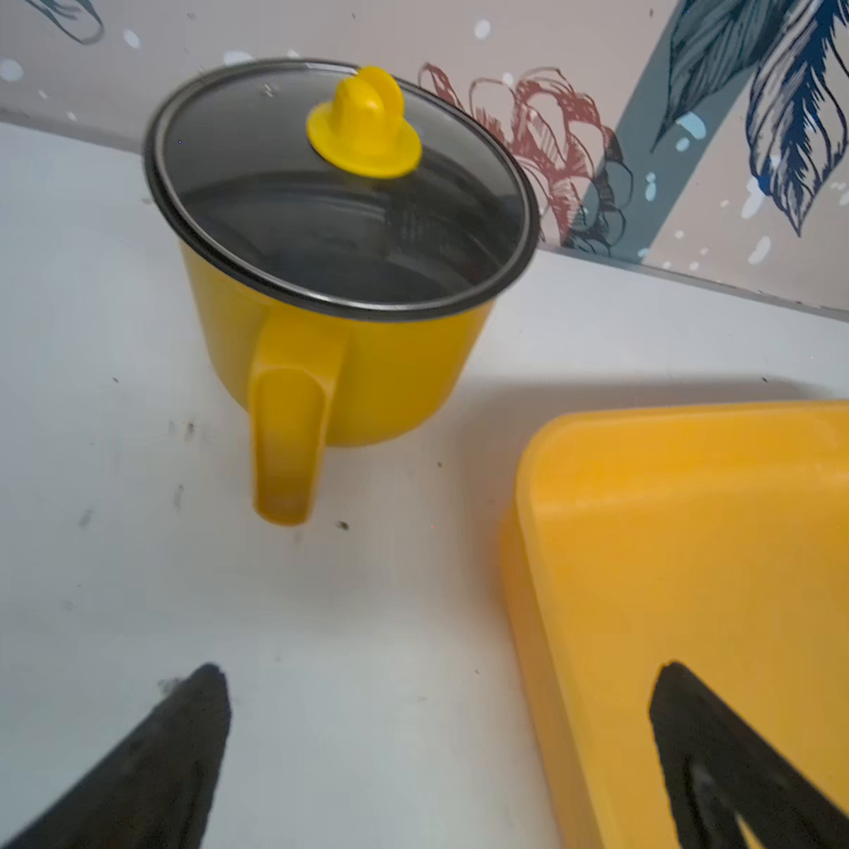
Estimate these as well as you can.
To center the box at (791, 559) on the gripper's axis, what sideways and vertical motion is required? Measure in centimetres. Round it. right: 23 cm, down: 13 cm
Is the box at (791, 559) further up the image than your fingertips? yes
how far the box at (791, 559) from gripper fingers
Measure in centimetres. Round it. 32 cm
